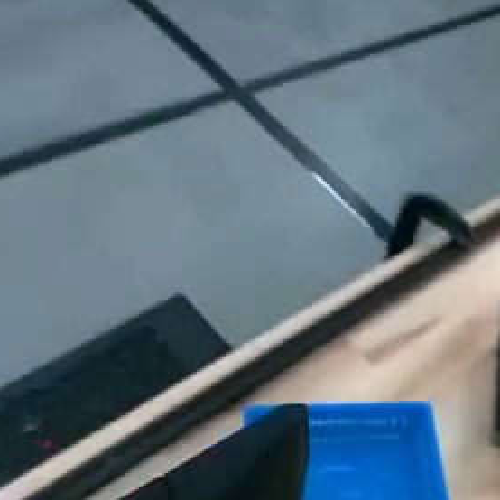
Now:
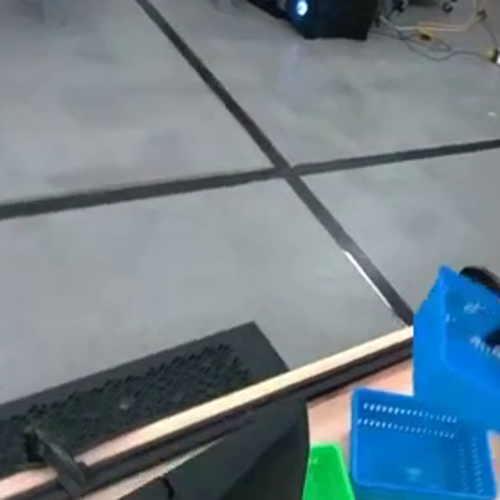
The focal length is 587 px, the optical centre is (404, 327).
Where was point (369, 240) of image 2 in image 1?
[337, 155]
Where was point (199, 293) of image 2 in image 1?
[156, 249]
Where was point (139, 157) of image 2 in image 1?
[67, 103]
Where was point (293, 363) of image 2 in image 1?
[270, 311]
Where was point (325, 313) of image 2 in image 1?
[300, 247]
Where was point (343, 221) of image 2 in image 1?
[306, 137]
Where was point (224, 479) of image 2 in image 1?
on the gripper
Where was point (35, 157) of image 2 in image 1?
out of view
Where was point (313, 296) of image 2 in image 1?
[283, 231]
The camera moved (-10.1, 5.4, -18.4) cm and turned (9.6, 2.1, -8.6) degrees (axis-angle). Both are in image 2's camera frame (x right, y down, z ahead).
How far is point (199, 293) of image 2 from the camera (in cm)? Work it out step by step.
In image 1: (156, 249)
Lens distortion: small
With the camera's turn undone = (156, 249) rotated by (-9.6, -2.1, 8.6) degrees = (141, 309)
Disparity in x = 141 - 199 = -58 px
Pixels from centre = 141 - 404 = -263 px
Depth = (focal length * move right - pixels from centre * move ahead) / disparity = (587 * (-10.1) - (-263) * (-18.4)) / (-58) = (-5928.7 - 4839.2) / (-58) = -10767.9 / (-58) = 185.7 cm
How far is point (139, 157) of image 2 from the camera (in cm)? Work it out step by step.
In image 1: (67, 103)
Lens distortion: small
With the camera's turn undone = (67, 103) rotated by (-9.6, -2.1, 8.6) degrees = (86, 159)
Disparity in x = 86 - 139 = -53 px
Pixels from centre = 86 - 404 = -318 px
Depth = (focal length * move right - pixels from centre * move ahead) / disparity = (587 * (-10.1) - (-318) * (-18.4)) / (-53) = (-5928.7 - 5851.2) / (-53) = -11779.9 / (-53) = 222.3 cm
